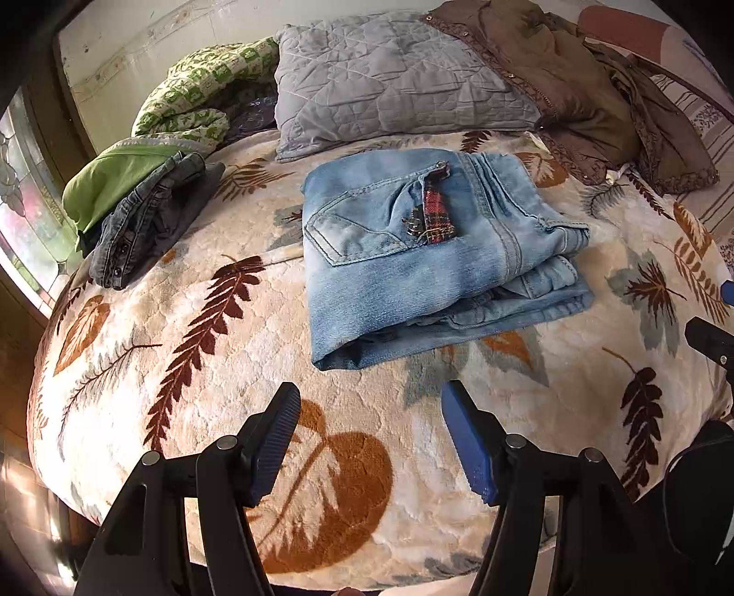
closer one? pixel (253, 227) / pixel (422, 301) pixel (422, 301)
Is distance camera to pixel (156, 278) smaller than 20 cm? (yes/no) No.
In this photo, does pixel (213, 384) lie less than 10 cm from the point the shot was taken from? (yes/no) No.
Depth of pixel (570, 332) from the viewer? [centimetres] 21.7
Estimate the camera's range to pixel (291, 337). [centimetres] 24.7
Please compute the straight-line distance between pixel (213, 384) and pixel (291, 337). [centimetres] 8.6
